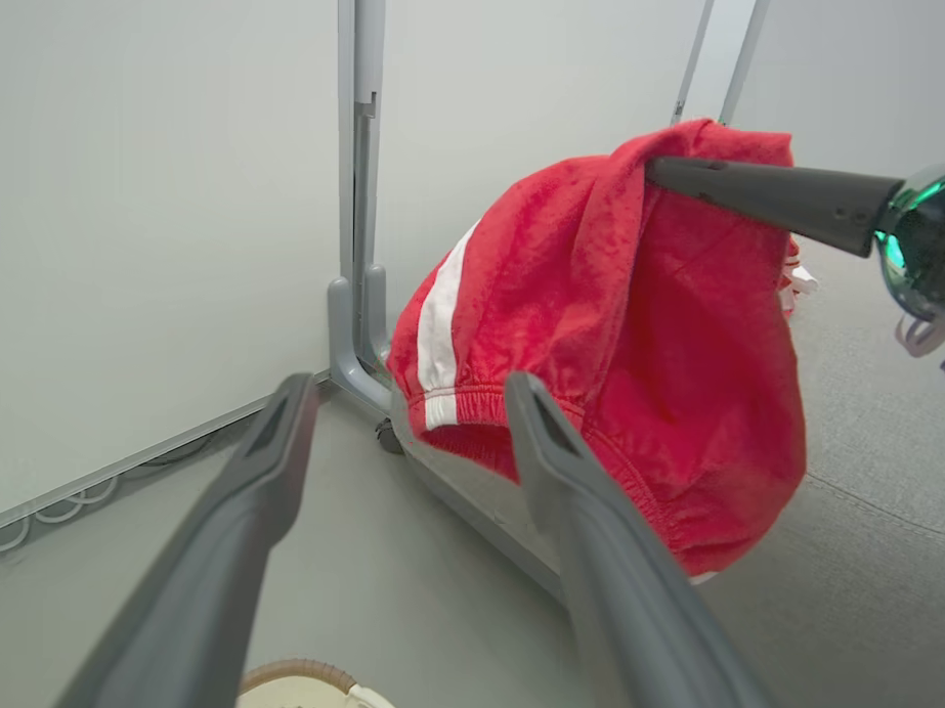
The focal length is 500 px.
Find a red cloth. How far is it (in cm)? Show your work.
Position in the image: (599, 290)
Endpoints: (388, 362), (791, 343)
Size in pixels = √((791 − 388)² + (362 − 343)²) = 403 px
Real size ≈ 16.7 cm
Depth = focal length × real size ÷ size in pixels = 500 × 16.7 ÷ 403 = 20.7 cm
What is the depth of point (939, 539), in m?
0.289
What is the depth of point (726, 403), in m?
0.204
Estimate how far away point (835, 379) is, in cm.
38.1
